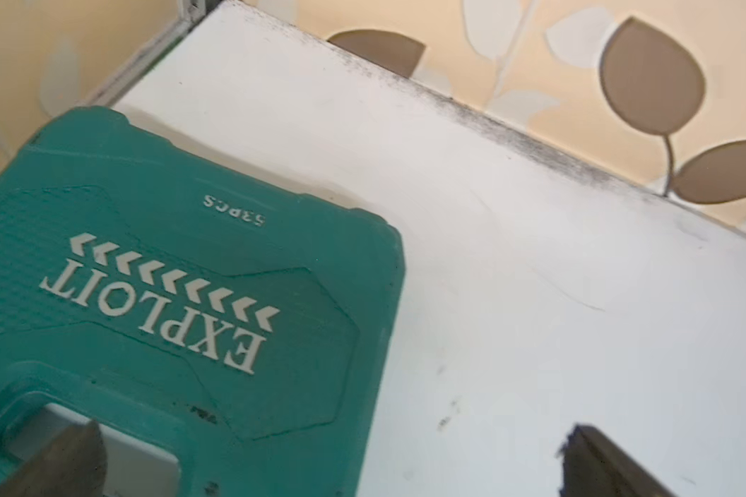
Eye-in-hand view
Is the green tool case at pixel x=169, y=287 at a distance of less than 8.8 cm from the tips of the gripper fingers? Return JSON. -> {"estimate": false}
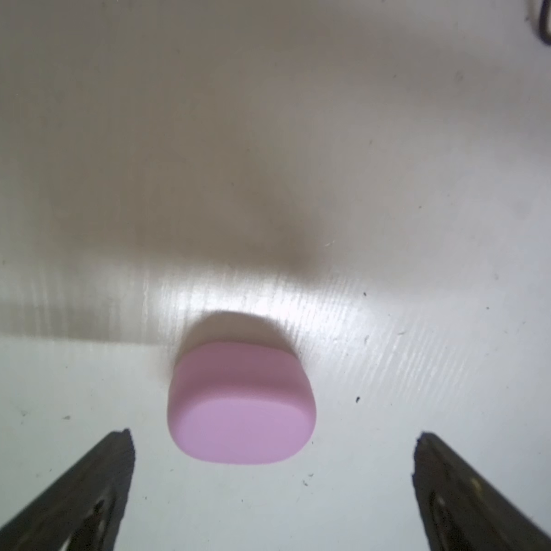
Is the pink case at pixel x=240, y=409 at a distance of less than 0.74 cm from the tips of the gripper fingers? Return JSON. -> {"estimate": false}
